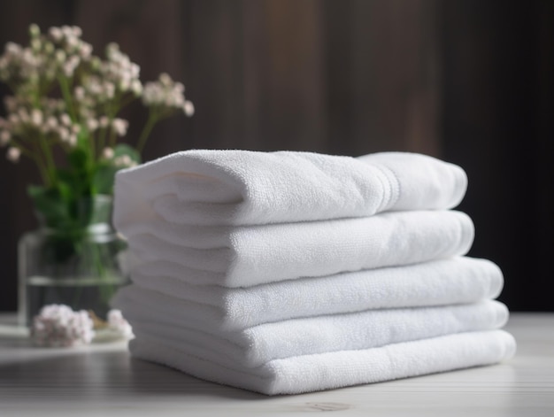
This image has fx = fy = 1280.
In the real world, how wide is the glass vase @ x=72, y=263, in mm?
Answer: About 120 mm
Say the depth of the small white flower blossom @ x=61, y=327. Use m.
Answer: About 1.263 m
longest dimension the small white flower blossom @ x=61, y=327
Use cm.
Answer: About 6.0 cm
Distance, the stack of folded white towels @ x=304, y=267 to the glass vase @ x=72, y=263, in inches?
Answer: About 15.2 in
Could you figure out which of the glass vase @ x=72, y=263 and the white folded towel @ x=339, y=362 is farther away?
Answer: The glass vase
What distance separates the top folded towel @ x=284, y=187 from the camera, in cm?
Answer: About 101.3 cm
